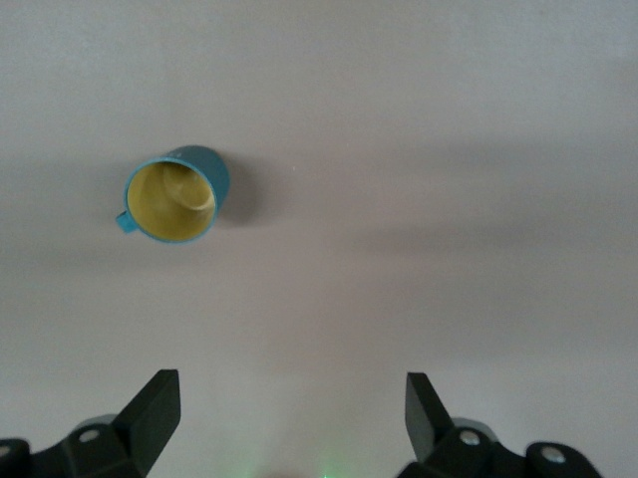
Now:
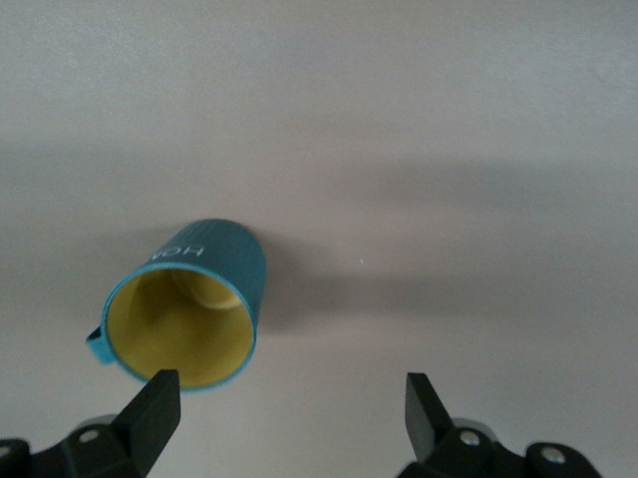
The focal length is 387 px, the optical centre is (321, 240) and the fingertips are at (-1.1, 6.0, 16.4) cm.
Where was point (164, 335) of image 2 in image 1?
[164, 215]
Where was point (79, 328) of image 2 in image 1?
[101, 223]
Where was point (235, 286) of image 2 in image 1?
[209, 181]
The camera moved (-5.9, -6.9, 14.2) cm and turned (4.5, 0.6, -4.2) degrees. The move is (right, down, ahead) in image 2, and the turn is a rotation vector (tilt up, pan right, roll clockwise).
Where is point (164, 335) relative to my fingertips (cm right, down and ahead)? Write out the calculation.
Match in image 1: (164, 215)
Lens distortion: small
With the camera's turn undone = (164, 215) rotated by (-4.5, -0.6, 4.2) degrees = (161, 234)
Disparity in y = 234 − 335 = -101 px
Pixels from centre = 234 − 240 = -6 px
Depth = (focal length × move down − pixels from centre × move ahead) / disparity = (387 × (-6.9) − (-6) × 14.2) / (-101) = (-2670.3 − (-85.2)) / (-101) = -2585.1 / (-101) = 25.6 cm
Right of the camera = (x − centre x) × depth / focal length = (164 − 321) × 25.6 / 387 = -10.4 cm
Down from the camera = (y − centre y) × depth / focal length = (335 − 240) × 25.6 / 387 = 6.3 cm
From the fingertips = (right, down, depth) − fingertips = (-10.4, 6.3, 25.6) − (-1.1, 6.0, 16.4) = (-9.3, 0.3, 9.2) cm
Is that point where the fingertips would close? no
